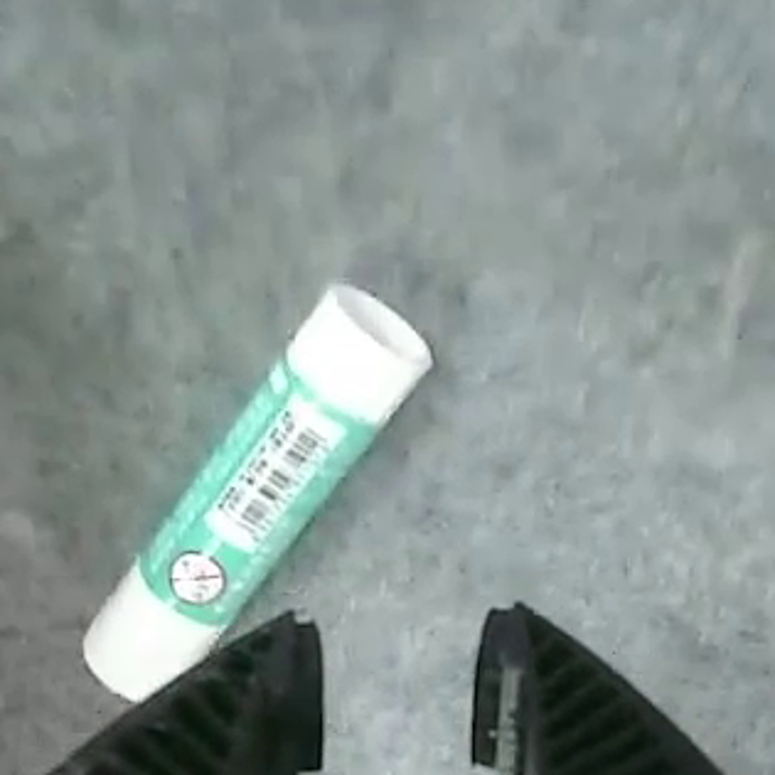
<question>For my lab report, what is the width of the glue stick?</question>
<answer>19 millimeters</answer>
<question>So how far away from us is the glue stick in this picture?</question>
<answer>The depth is 179 millimeters.</answer>
